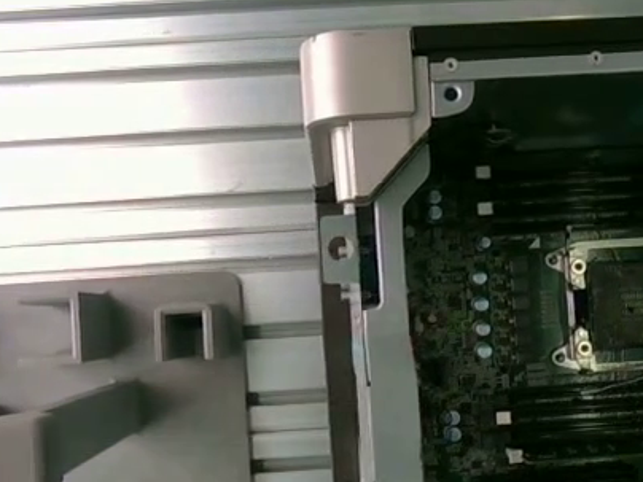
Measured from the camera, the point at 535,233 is 35.8 cm away.
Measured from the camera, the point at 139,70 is 39.3 cm away.
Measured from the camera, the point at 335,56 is 21.7 cm away.
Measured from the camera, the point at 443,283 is 35.6 cm away.
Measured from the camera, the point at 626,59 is 21.5 cm away.
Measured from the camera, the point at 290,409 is 37.0 cm away.
